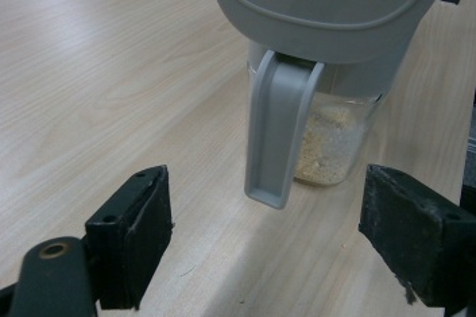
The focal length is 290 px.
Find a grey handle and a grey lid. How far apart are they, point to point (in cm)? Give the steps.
Grey handle: pixel (289, 74), depth ≈ 10.9 cm
Grey lid: pixel (337, 31), depth ≈ 9.5 cm
Difference across the image ≈ 1.7 cm
Depth difference = 10.9 − 9.5 = 1.4 cm
Total distance = √(difference across the image² + depth difference²) = √(1.7² + 1.4²) = 2.2 cm
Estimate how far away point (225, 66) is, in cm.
27.6
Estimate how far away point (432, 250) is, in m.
0.068
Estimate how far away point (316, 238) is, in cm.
16.0
